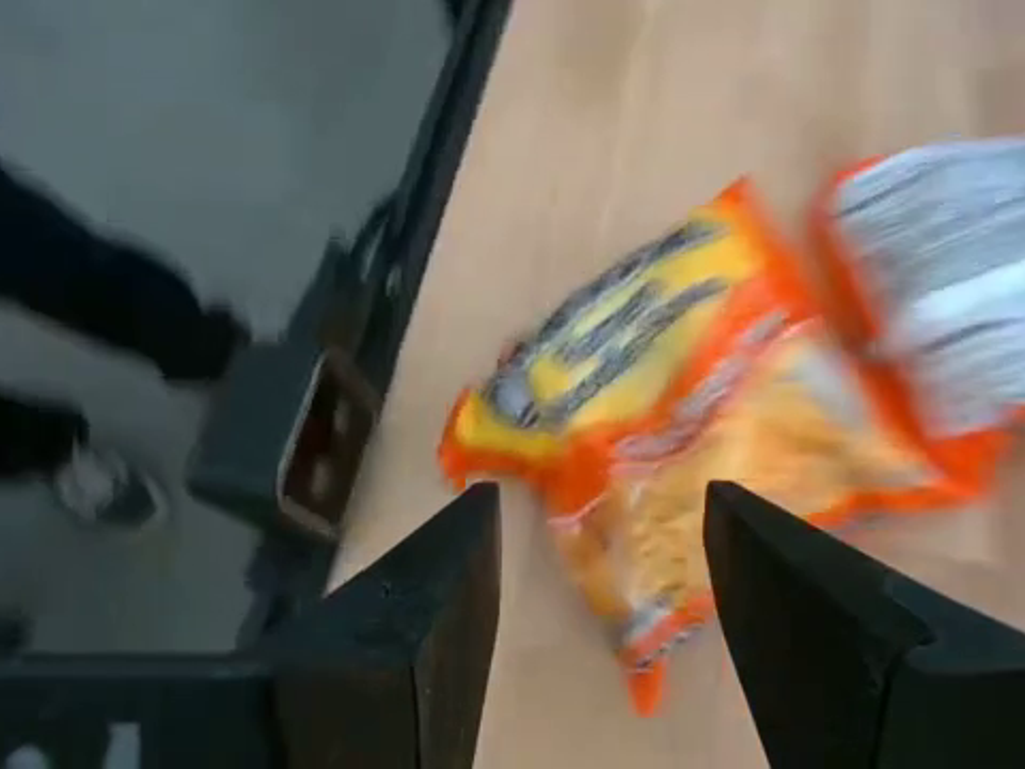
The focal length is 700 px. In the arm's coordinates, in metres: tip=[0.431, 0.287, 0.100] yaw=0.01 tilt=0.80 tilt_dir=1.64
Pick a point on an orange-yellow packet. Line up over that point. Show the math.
Orange-yellow packet: pixel (682, 383)
Where the gripper would land: (606, 592)
Gap right in the image ~ 0.023 m
Gap up in the image ~ 0.054 m
Image right, in the arm's axes = (cos(yaw), sin(yaw)) = (cos(0.01), sin(0.01)) = (1.000, 0.010)
Image up, in the arm's axes = (-sin(yaw), cos(yaw)) = (-0.010, 1.000)
Move = gap right * image right + gap up * image up = 0.023 * (1.000, 0.010) + 0.054 * (-0.010, 1.000) = (0.022, 0.054) m
New position = tip + move = (0.431, 0.287) + (0.022, 0.054) = (0.453, 0.341) m
Distance to move = sqrt(0.022**2 + 0.054**2) = 0.058 m
Lined up already (within 0.02 m)? 0.058 >= 0.02, so no
